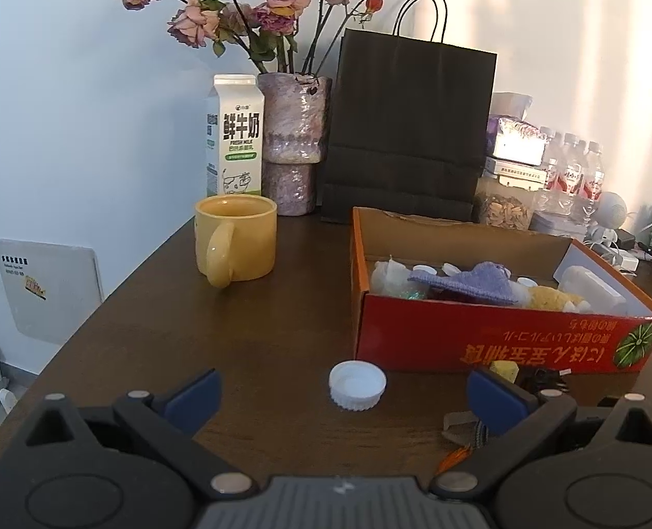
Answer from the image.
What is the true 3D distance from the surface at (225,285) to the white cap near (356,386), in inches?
7.5 inches

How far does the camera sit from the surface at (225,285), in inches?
15.5 inches

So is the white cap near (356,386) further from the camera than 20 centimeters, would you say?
yes

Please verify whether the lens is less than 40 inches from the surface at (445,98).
yes

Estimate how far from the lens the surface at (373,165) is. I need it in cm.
61.7 centimeters

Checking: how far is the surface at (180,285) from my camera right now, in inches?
16.3 inches

